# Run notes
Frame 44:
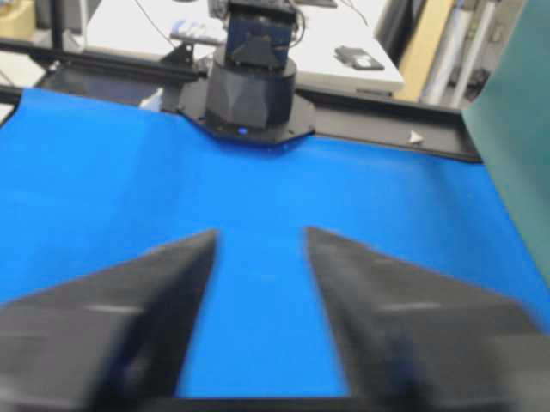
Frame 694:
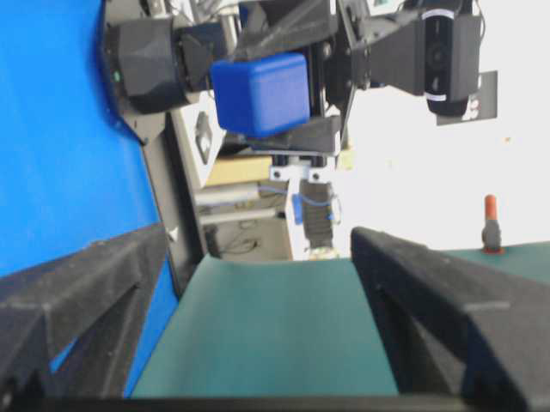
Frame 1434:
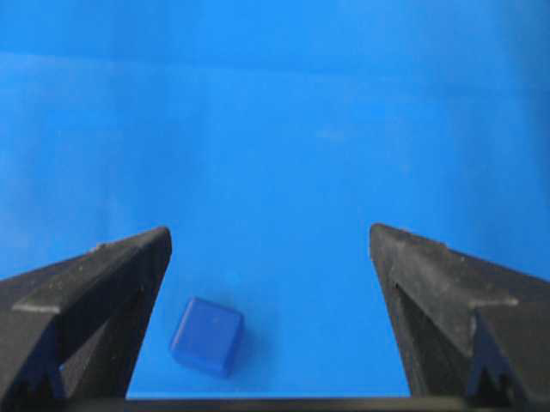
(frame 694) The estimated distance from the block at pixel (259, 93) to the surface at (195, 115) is 95.0 centimeters.
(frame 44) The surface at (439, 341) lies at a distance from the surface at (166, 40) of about 108.5 centimeters.
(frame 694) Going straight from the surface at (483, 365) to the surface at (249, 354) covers 69.7 centimeters.
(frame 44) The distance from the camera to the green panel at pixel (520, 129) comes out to 76.3 centimeters.
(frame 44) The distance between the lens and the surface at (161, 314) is 11.0 centimeters.
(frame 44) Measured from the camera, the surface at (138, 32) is 111.2 centimeters away.
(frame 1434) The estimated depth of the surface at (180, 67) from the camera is 50.9 centimeters.
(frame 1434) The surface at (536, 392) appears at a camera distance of 7.6 centimeters.
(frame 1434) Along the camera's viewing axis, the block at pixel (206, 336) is 37.1 centimeters out.
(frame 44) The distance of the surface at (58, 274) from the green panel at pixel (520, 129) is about 61.7 centimeters.
